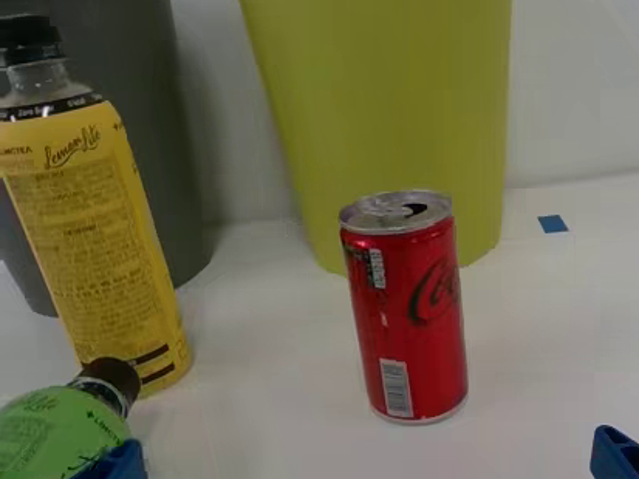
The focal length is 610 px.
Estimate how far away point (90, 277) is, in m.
0.316
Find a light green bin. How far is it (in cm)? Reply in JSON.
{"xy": [387, 74], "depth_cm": 37.2}
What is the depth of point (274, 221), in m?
0.599
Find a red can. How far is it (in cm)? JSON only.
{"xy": [406, 305], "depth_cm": 26.3}
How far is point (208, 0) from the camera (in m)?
0.515
